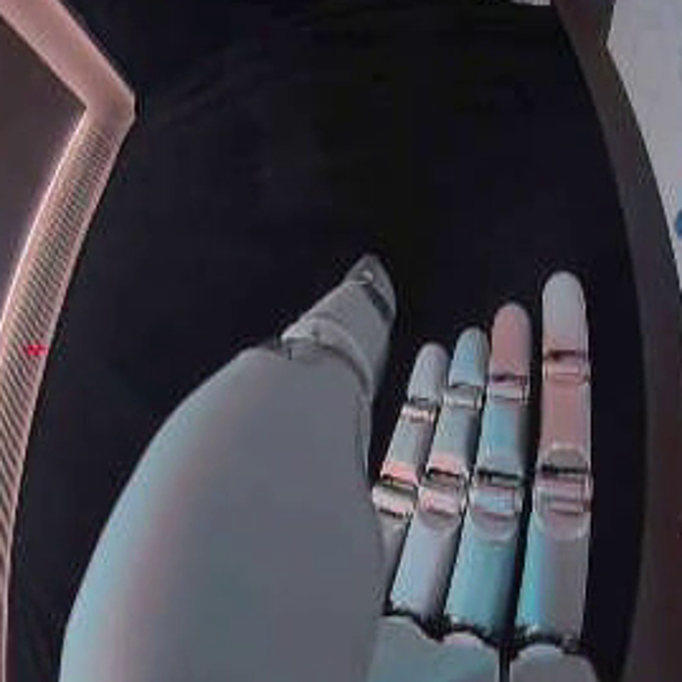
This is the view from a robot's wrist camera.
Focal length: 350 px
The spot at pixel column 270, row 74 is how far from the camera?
approximately 108.8 centimetres

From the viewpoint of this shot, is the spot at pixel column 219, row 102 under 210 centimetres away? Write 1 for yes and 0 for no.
1

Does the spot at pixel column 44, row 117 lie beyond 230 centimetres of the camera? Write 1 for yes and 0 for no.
0

